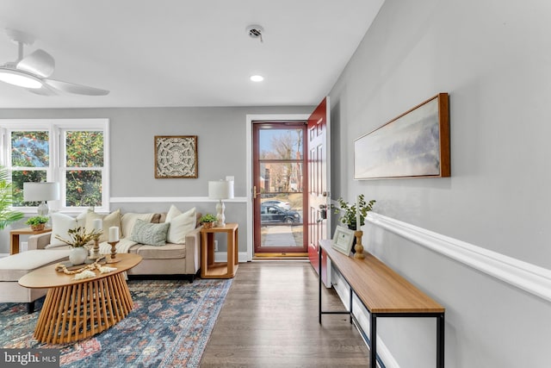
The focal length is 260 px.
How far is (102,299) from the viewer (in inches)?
84.7

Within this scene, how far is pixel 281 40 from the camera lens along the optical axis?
212 centimetres

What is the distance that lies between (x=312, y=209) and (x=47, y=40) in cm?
324

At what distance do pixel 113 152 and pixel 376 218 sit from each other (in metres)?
3.93

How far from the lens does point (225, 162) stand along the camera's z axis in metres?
3.96

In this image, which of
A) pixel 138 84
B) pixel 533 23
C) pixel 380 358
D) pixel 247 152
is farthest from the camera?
pixel 247 152

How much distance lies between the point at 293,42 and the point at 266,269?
109 inches

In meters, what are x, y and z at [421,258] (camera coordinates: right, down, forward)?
(0.72, 0.37, 1.26)

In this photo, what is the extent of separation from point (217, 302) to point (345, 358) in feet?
4.45

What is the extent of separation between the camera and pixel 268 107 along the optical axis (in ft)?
12.9

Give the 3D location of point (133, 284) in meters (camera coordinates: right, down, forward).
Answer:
(-1.69, 1.20, 3.07)

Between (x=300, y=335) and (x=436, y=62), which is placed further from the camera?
(x=300, y=335)

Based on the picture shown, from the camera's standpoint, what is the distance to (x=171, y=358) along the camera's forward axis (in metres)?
1.80

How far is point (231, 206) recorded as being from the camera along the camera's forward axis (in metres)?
3.96

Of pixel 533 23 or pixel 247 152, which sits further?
pixel 247 152

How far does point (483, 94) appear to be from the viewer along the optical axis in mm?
874

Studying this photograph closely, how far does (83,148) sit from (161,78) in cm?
220

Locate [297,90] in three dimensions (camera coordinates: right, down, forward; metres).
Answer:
(0.28, -1.18, 3.24)

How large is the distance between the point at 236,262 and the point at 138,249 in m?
1.30

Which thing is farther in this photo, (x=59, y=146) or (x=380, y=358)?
(x=59, y=146)

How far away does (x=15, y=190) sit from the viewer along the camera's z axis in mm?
4000

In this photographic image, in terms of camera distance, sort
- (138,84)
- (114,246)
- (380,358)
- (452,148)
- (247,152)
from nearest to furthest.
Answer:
1. (452,148)
2. (380,358)
3. (114,246)
4. (138,84)
5. (247,152)

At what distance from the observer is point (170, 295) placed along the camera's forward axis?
110 inches
